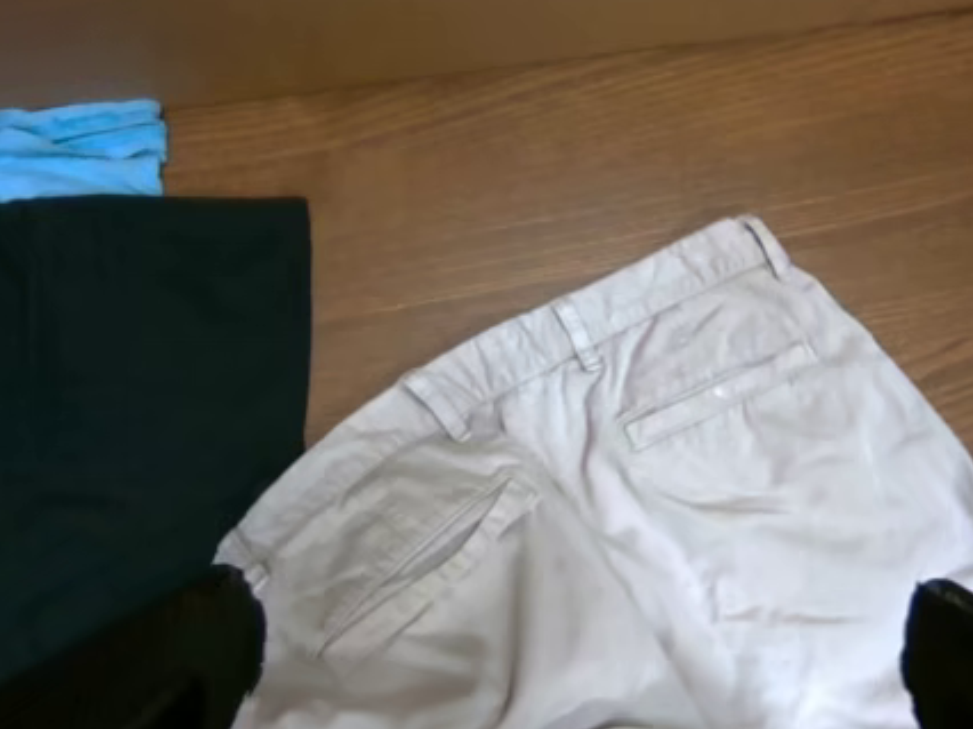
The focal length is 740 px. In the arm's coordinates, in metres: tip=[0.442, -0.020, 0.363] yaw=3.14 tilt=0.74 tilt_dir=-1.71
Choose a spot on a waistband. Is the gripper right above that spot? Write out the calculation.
Waistband: at (558, 332)
Going straight down, the gripper lands at: (505, 560)
Gap right in the image ~ 0.030 m
Gap up in the image ~ 0.144 m
Image right, in the arm's axes = (cos(yaw), sin(yaw)) = (cos(3.14), sin(3.14)) = (-1.000, 0.002)
Image up, in the arm's axes = (-sin(yaw), cos(yaw)) = (-0.002, -1.000)
Move = gap right * image right + gap up * image up = 0.030 * (-1.000, 0.002) + 0.144 * (-0.002, -1.000) = (-0.030, -0.144) m
Goal = tip + move = (0.442, -0.020) + (-0.030, -0.144) = (0.412, -0.164) m
Length of the move = sqrt((-0.030)**2 + (-0.144)**2) = 0.147 m
Lined up (within 0.02 m)? 0.147 >= 0.02, so no
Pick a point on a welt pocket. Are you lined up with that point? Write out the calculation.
Welt pocket: at (745, 382)
Going straight down, the gripper lands at: (505, 560)
Gap right in the image ~ 0.156 m
Gap up in the image ~ 0.115 m
Image right, in the arm's axes = (cos(yaw), sin(yaw)) = (cos(3.14), sin(3.14)) = (-1.000, 0.002)
Image up, in the arm's axes = (-sin(yaw), cos(yaw)) = (-0.002, -1.000)
Move = gap right * image right + gap up * image up = 0.156 * (-1.000, 0.002) + 0.115 * (-0.002, -1.000) = (-0.156, -0.115) m
Goal = tip + move = (0.442, -0.020) + (-0.156, -0.115) = (0.286, -0.135) m
Length of the move = sqrt((-0.156)**2 + (-0.115)**2) = 0.194 m
Lined up (within 0.02 m)? 0.194 >= 0.02, so no
